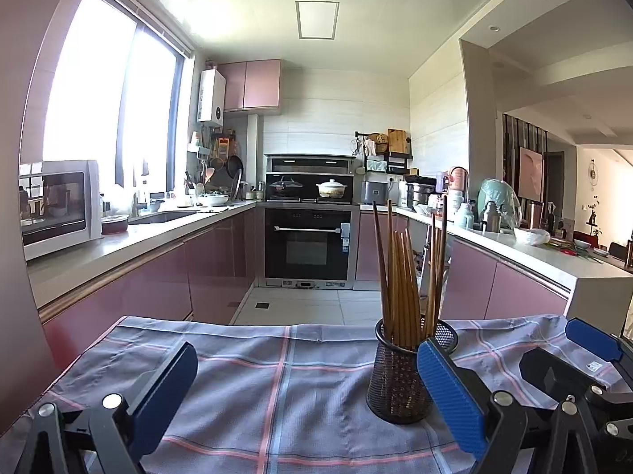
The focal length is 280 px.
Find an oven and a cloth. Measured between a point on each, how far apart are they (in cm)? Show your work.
Oven: at (309, 244), depth ≈ 245.2 cm
Cloth: at (287, 404), depth ≈ 28.1 cm
Difference in the image plane ≈ 34.3 cm
Depth difference = 245.2 − 28.1 = 217.1 cm
Total distance = √(difference in the image plane² + depth difference²) = √(34.3² + 217.1²) = 219.8 cm
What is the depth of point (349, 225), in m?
2.377
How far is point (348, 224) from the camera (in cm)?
237.4
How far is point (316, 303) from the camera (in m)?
2.262
